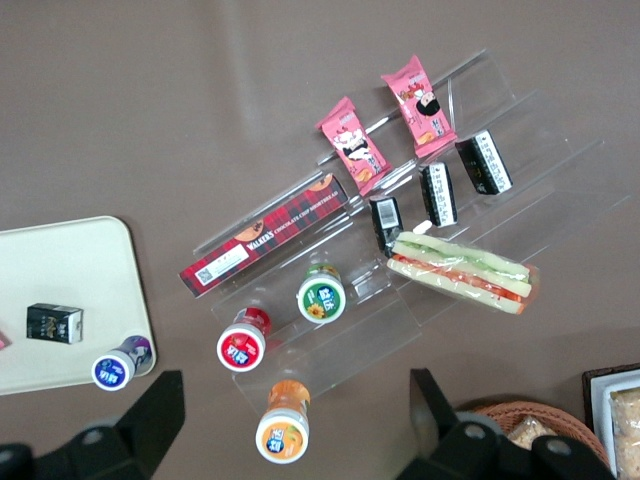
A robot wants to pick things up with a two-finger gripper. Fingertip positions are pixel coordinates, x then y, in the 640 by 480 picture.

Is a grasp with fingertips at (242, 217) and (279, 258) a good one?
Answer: Yes

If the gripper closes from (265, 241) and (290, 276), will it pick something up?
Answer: No

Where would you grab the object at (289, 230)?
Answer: [[252, 215], [278, 254]]

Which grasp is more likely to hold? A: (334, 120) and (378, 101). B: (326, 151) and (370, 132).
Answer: B

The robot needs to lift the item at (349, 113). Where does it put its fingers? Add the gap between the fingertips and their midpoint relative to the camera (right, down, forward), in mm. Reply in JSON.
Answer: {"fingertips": [[324, 148], [387, 153]], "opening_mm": 89, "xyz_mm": [44, -126, 544]}

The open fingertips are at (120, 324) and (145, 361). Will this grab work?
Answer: No

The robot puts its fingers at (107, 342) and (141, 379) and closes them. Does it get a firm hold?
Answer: Yes

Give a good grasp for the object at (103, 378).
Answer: [[107, 345], [136, 380]]

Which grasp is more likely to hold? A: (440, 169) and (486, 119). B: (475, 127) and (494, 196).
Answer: B

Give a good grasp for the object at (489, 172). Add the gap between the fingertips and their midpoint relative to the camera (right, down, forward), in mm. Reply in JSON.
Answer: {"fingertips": [[463, 190], [499, 134]], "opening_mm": 79, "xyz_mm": [192, -95, 469]}

